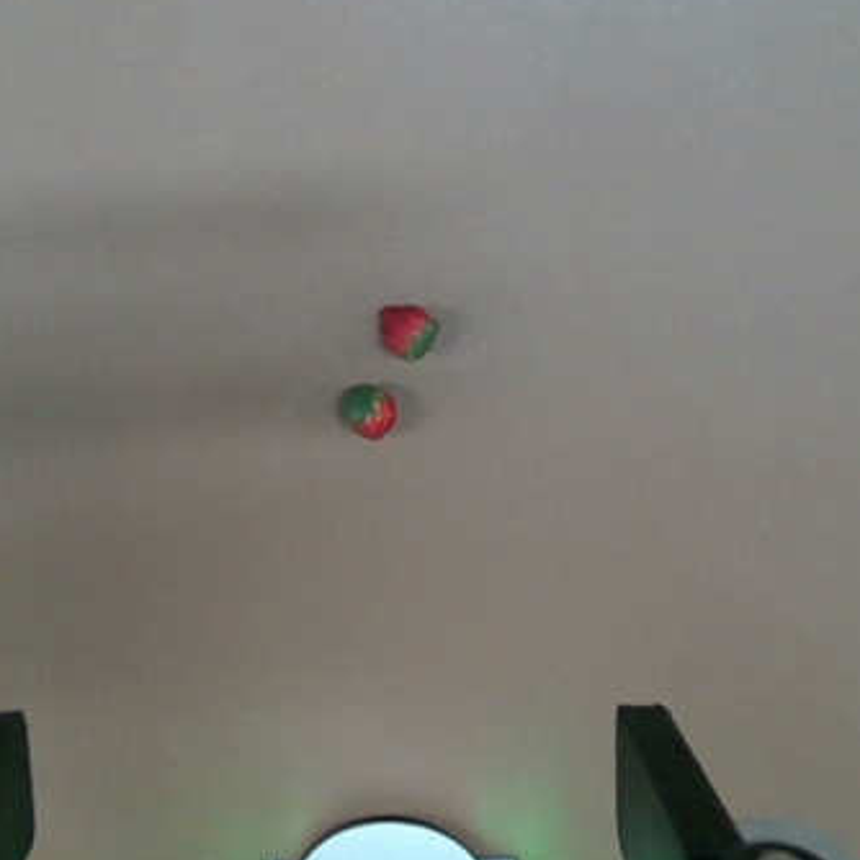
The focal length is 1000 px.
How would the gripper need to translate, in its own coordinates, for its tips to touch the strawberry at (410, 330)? 2.7 cm to the right, 2.7 cm up and 43.2 cm forward from the fingertips.
